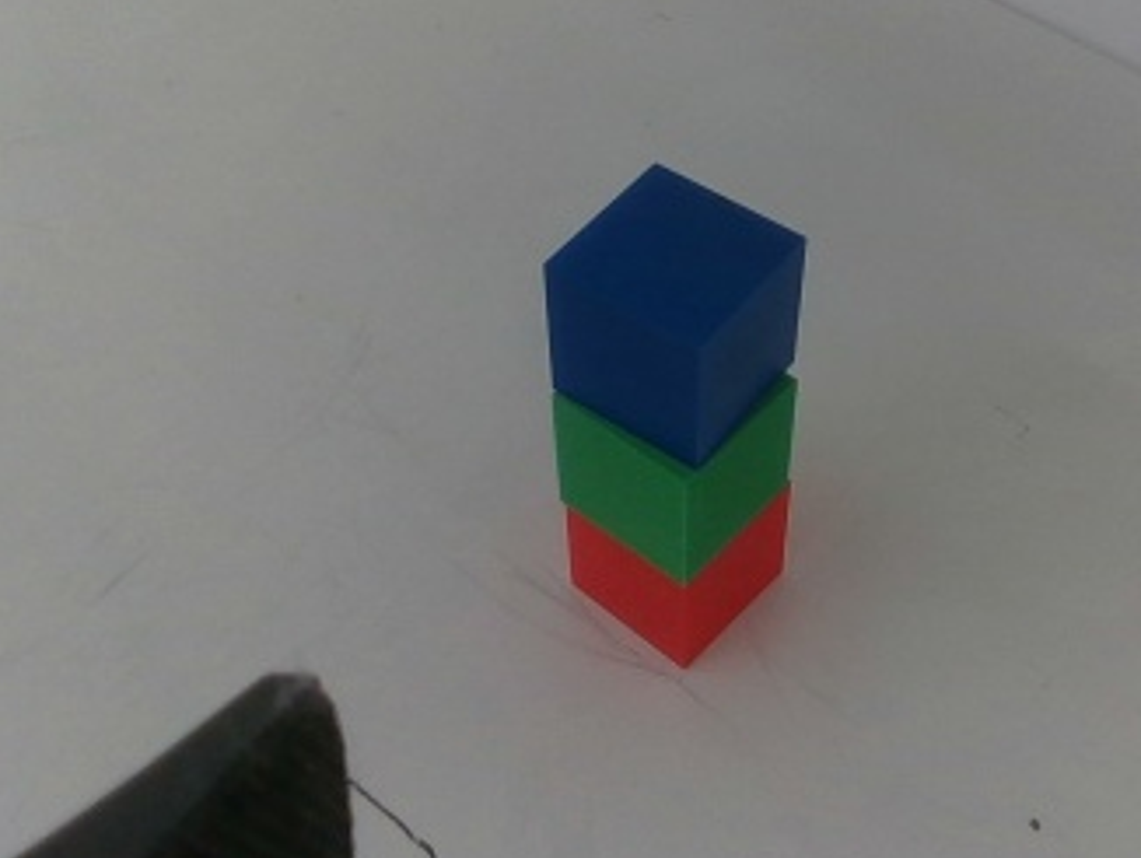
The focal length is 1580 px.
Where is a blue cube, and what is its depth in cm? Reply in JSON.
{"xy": [673, 278], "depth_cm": 41.0}
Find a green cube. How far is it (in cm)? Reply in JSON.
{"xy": [673, 506], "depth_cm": 44.3}
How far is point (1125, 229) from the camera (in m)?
0.657
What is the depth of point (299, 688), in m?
0.111
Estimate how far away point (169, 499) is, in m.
0.535
